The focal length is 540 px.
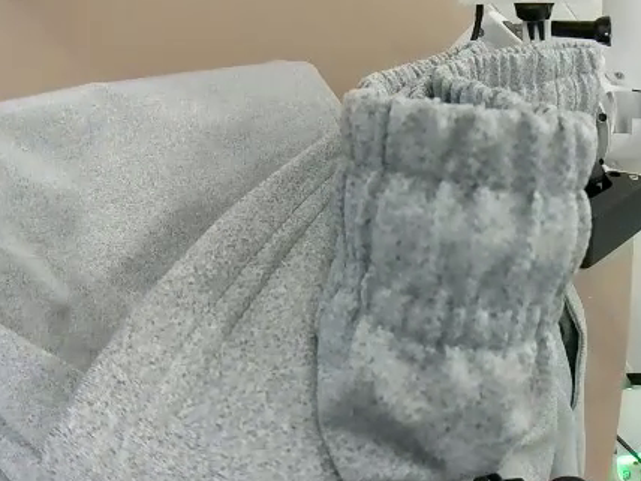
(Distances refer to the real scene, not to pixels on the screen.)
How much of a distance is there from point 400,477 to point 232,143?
23.4 centimetres

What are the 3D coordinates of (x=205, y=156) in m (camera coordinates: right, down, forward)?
(-0.060, -0.044, 0.277)

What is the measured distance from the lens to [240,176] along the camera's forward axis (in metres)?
0.285

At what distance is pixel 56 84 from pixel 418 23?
37.9 cm

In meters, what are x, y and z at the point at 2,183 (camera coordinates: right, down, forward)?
(-0.136, -0.024, 0.202)

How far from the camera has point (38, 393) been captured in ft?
0.569

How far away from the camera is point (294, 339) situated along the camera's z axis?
10.3cm

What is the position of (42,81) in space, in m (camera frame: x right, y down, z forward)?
(-0.136, -0.076, 0.232)

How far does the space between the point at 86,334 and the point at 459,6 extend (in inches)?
22.75

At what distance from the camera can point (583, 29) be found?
268mm

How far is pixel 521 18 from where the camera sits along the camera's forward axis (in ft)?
0.900

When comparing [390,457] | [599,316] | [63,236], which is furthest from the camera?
[599,316]

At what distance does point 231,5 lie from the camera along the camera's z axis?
34.1 centimetres

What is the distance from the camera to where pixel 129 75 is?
0.267m

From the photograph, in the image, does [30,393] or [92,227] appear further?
[92,227]

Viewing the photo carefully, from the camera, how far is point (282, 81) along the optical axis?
339 millimetres

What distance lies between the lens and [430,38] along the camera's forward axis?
51.1 centimetres

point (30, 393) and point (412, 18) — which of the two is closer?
point (30, 393)

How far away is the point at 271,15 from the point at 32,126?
20.3 cm

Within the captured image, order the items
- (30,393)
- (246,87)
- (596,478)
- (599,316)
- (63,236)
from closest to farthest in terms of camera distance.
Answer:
1. (30,393)
2. (63,236)
3. (246,87)
4. (596,478)
5. (599,316)

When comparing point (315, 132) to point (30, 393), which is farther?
point (315, 132)

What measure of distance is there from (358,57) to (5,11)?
0.871ft

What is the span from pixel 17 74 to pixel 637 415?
0.802 meters
